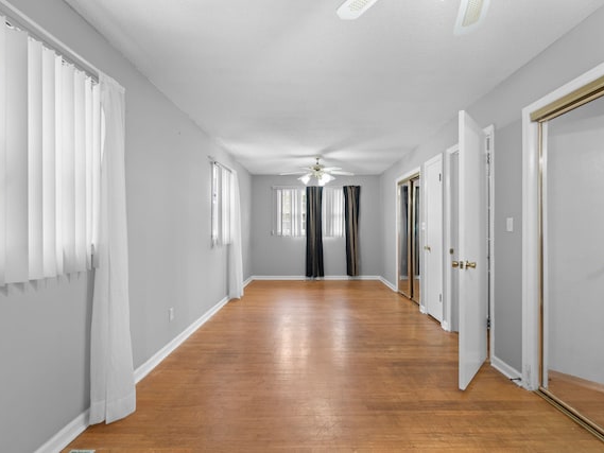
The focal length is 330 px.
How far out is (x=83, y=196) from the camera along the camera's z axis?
6.31 ft

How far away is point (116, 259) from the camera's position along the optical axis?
2.09 meters

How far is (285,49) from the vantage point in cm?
228

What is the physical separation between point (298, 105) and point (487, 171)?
190cm

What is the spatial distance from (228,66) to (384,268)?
18.5 feet

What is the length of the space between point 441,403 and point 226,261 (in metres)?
3.89

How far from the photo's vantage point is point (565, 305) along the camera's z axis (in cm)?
226

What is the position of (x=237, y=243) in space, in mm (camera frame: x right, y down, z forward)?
(-1060, 280, 5481)

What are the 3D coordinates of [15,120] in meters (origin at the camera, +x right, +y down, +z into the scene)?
(-1.28, -0.47, 1.51)

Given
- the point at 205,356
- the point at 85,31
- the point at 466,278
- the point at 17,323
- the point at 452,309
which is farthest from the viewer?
the point at 452,309

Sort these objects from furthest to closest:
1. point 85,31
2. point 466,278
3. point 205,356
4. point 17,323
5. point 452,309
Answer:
point 452,309, point 205,356, point 466,278, point 85,31, point 17,323

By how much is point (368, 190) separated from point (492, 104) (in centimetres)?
469

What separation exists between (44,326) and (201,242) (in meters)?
2.44

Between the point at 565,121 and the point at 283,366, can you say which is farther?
the point at 283,366

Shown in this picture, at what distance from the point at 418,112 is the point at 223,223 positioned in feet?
10.2

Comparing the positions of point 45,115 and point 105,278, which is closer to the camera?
point 45,115

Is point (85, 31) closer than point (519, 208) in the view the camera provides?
Yes

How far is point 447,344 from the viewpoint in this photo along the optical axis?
134 inches

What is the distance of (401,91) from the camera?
2988 millimetres

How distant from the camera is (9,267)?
1.49m

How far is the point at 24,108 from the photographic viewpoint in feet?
5.07

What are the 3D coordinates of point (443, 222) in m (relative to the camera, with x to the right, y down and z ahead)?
(1.74, -0.05, 4.04)

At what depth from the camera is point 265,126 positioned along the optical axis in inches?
159
